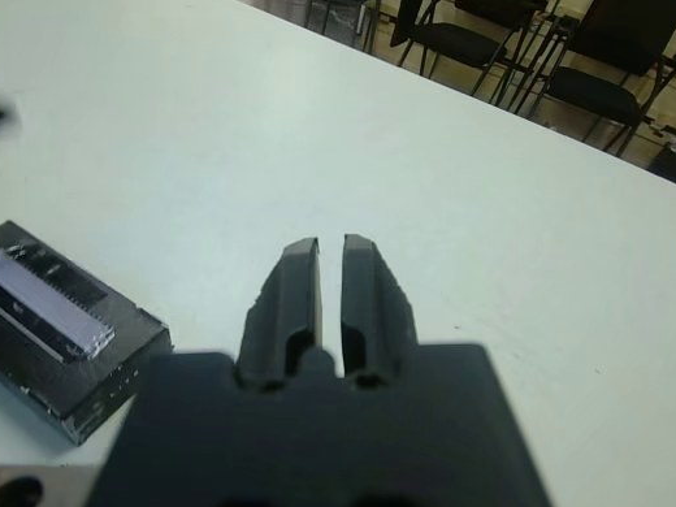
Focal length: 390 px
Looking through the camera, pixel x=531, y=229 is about 35.3 centimetres away.
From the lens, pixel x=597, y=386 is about 24.0 centimetres away.
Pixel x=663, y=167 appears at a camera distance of 214.7 centimetres.
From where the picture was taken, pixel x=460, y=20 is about 250.5 centimetres away.
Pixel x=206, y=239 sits 25.9 centimetres from the camera.
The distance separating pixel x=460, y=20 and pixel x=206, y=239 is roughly 282.8 centimetres.
